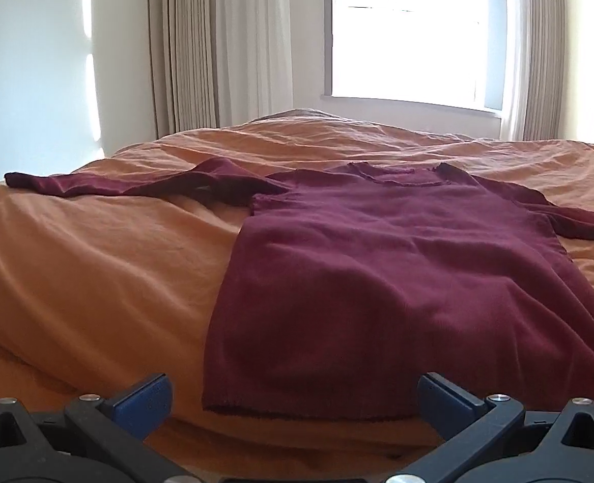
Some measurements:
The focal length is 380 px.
Could you check which is nearer to the camera, point <61, 306> or point <517, 89>?
point <61, 306>
Give me the depth of point <109, 133>.
around 2.26 m
How far from point <339, 429> is point <61, 306>?
around 0.26 m
